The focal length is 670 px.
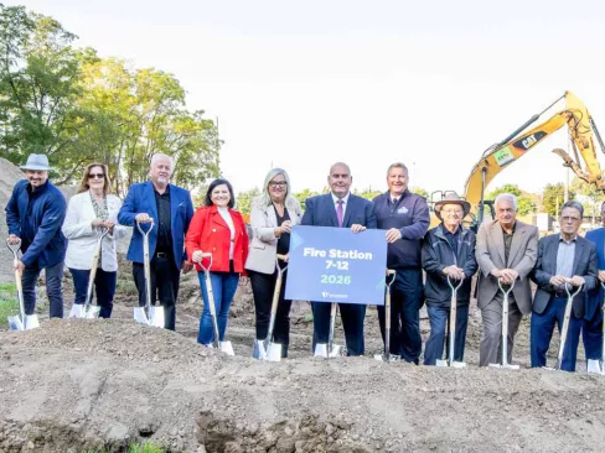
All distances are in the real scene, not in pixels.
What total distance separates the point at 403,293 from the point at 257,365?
1.72 meters

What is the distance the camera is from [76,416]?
4.31 metres

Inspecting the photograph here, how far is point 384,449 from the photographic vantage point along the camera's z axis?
4064 mm

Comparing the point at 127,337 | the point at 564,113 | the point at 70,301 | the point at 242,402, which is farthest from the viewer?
the point at 564,113

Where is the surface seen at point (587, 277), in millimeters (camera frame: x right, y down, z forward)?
(2477, 448, 5751)

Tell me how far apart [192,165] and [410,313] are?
3570cm

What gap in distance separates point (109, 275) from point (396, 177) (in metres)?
2.87

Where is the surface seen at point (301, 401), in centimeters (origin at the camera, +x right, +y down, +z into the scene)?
(0, 117, 444)

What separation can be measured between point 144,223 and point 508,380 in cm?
335

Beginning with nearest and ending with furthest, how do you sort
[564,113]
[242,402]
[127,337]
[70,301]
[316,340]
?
[242,402]
[127,337]
[316,340]
[70,301]
[564,113]

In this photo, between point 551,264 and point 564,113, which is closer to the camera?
point 551,264

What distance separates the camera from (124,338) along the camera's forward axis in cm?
531

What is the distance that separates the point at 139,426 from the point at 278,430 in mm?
900

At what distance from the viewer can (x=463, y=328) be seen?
620 cm

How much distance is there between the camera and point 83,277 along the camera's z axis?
6.31m

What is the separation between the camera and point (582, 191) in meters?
61.1

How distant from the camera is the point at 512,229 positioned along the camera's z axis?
6.06 meters

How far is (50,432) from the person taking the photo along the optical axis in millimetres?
4196

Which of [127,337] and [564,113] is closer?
[127,337]

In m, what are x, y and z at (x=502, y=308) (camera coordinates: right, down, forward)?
(1.81, 0.75, 5.99)

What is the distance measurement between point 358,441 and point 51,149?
30517 millimetres

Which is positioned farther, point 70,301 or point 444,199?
point 70,301

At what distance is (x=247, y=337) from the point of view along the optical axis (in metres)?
9.60
